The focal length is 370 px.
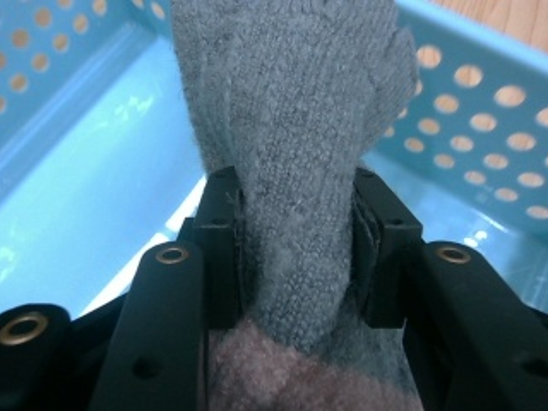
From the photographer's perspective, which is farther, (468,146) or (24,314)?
(468,146)

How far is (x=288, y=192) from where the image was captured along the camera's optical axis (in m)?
0.086

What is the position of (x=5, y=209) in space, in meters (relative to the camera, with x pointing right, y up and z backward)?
(-0.134, -0.002, -0.181)

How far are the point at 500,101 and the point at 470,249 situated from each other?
79mm

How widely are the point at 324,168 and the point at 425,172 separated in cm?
11.5

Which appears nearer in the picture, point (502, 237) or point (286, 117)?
point (286, 117)

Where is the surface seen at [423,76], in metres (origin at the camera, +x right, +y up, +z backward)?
(0.056, 0.048, -0.140)

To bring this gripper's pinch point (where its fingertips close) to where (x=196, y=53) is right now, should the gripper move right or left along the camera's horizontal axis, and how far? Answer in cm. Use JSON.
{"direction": "left", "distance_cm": 2.4}

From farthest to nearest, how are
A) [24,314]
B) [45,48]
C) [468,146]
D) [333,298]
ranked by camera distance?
[45,48], [468,146], [333,298], [24,314]

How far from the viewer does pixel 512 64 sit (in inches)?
4.65

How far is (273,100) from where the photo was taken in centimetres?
9.0

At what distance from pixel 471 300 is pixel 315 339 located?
0.112ft

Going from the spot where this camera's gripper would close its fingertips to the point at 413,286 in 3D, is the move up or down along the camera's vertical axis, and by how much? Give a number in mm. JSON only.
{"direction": "down", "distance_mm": 21}

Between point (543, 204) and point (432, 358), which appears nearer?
point (432, 358)

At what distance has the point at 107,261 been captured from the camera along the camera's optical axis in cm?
17.5

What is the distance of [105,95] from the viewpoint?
0.205 meters

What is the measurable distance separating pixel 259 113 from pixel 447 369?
6.5 centimetres

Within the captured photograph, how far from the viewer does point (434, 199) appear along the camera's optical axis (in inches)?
7.39

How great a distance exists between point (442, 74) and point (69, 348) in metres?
0.140

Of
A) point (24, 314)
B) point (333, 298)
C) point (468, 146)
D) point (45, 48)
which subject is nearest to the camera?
point (24, 314)

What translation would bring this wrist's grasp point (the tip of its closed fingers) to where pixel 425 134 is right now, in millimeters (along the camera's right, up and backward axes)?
(64, 26, -55)

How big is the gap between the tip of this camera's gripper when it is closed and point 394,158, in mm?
101

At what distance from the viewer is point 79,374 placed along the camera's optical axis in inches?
2.43

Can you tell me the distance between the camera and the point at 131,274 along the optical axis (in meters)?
0.173

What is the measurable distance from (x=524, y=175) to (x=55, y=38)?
0.225m

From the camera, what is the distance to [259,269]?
8.6 cm

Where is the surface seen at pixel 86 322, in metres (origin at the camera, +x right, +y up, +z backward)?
(-0.034, -0.021, -0.067)
